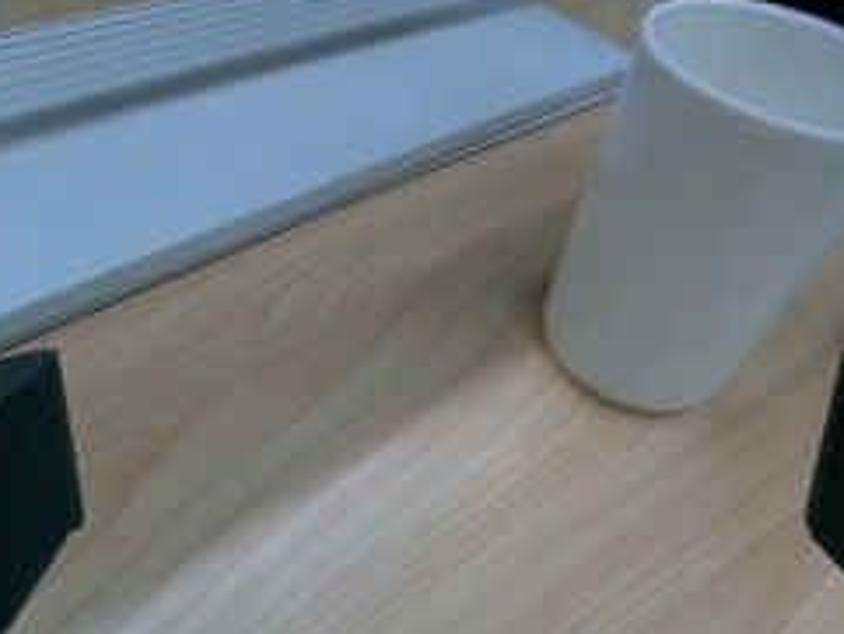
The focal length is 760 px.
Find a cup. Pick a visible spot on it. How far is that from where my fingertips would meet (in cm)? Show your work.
Where the fingertips would meet: pixel (457, 409), depth ≈ 11.2 cm
Cup: pixel (716, 162), depth ≈ 17.8 cm
Ahead = object depth − fingertip depth = 17.8 − 11.2 = 6.6 cm
Right of the fingertips ≈ 6.7 cm
Down from the fingertips ≈ -5.7 cm
Straight-line distance = √(ahead² + right² + down²) = √(6.6² + 6.7² + (-5.7)²) = 11.0 cm
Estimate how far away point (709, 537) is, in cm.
21.8
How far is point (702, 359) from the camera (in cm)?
22.2
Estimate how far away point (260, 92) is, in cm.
30.7
